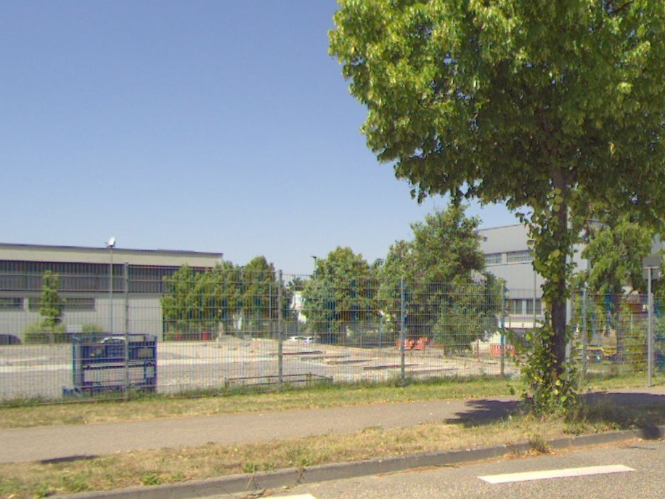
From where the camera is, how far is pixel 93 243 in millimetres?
72763

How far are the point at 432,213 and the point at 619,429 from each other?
3360 cm

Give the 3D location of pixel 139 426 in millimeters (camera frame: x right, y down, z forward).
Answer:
(-2228, 2014, 8835)

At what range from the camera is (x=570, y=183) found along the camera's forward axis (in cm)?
867

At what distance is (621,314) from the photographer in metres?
27.2

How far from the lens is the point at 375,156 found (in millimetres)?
8303

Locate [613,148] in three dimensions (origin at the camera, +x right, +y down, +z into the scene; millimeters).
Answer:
(3369, -1197, 8311)

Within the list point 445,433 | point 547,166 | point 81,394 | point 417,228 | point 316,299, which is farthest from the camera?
point 316,299

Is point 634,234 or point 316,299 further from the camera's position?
point 316,299

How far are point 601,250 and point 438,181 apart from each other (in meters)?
21.9

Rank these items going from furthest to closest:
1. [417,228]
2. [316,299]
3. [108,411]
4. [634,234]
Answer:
1. [316,299]
2. [417,228]
3. [634,234]
4. [108,411]

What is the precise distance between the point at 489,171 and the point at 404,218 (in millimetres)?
32948

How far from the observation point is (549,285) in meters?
8.46

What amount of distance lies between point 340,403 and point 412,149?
4.06 meters

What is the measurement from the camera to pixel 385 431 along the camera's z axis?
25.7 ft

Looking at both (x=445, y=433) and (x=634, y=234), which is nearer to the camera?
(x=445, y=433)

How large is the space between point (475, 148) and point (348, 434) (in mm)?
3642

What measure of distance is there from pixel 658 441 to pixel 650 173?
3.67m

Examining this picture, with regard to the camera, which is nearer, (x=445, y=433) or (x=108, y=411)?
(x=445, y=433)

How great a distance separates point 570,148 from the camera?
852cm

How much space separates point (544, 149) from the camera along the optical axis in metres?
8.44

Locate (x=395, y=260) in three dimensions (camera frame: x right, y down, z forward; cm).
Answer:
(359, 55, 4067)

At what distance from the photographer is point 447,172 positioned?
28.3 ft
